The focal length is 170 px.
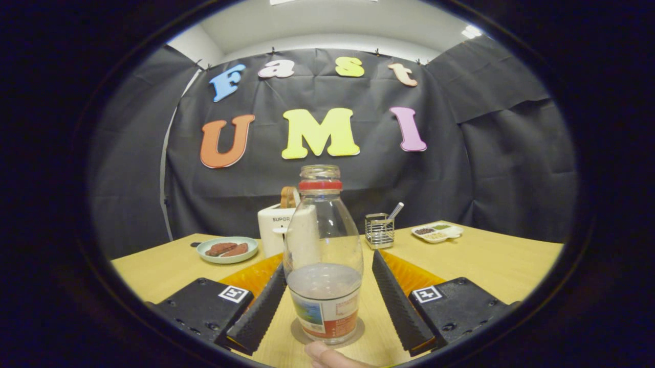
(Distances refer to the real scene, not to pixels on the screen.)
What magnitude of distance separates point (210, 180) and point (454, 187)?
1240 millimetres

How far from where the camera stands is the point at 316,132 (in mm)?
699

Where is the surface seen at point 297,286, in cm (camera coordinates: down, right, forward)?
(7.7, -2.4, 9.6)

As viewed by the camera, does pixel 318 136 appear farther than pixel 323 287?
Yes

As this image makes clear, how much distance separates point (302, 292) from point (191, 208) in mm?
850

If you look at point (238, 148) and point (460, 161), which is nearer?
point (238, 148)

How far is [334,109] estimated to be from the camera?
72.1 centimetres

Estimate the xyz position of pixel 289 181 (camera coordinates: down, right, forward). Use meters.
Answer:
(-0.039, -0.172, 0.662)

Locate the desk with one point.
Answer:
(491, 260)

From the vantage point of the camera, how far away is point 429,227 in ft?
1.638

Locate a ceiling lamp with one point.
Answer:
(472,32)

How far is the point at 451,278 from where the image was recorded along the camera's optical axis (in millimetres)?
197

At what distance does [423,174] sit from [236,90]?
115.4 centimetres

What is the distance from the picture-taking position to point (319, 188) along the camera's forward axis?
0.368ft

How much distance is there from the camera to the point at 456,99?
0.704 metres

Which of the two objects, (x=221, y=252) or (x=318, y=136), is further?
(x=318, y=136)

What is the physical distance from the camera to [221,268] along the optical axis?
286 mm

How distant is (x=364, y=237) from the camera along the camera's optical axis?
1.630ft

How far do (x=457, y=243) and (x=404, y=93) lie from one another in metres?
0.930
